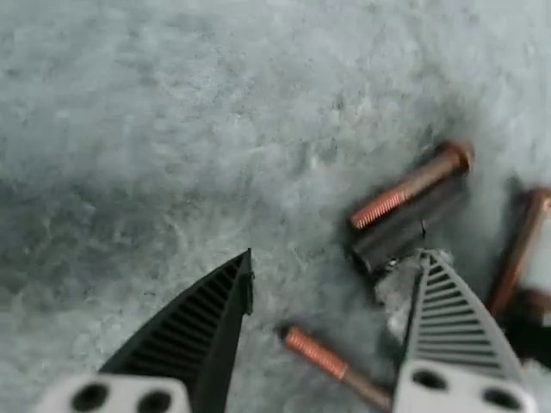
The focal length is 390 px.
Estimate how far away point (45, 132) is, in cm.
15.5
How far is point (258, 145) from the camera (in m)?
0.177
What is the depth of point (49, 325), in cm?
14.6
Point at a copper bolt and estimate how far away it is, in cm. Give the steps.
Location: (456, 155)
Edge pixels: (361, 208), (472, 147)
Apparent size = √((472 − 361)² + (208 − 147)²) = 127 px
Real size ≈ 6.3 cm
Depth = focal length × real size / apparent size = 390 × 6.3 / 127 = 19.3 cm
